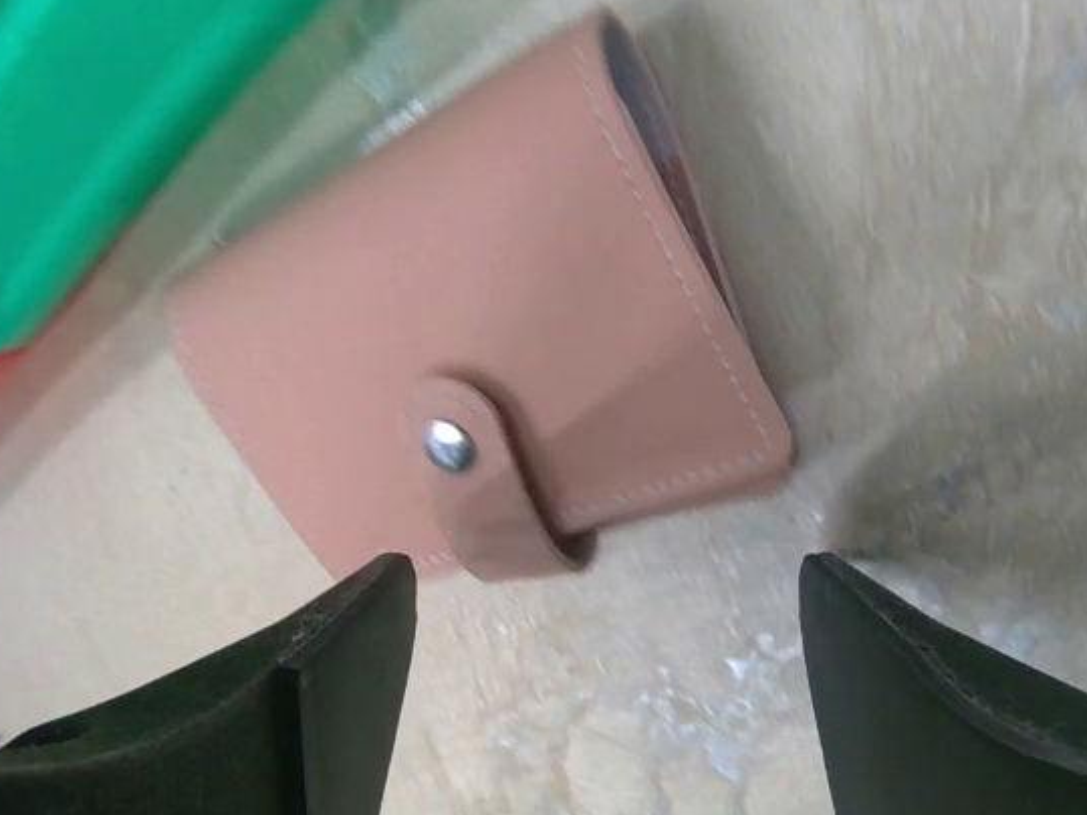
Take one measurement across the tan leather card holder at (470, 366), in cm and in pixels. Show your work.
Physical size ≈ 7.6 cm
Opposite edges: (382, 150), (584, 554)
Size in pixels = sqrt((584 - 382)^2 + (554 - 150)^2) = 452 px
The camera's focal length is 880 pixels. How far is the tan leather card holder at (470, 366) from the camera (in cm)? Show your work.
Depth = focal length * physical size / size in pixels = 880 * 7.6 / 452 = 14.8 cm
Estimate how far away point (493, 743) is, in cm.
21.7
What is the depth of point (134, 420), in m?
0.218
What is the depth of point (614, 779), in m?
0.204
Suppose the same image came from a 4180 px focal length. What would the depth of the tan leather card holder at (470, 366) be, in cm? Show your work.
Depth = focal length * physical size / size in pixels = 4180 * 7.6 / 452 = 70.3 cm
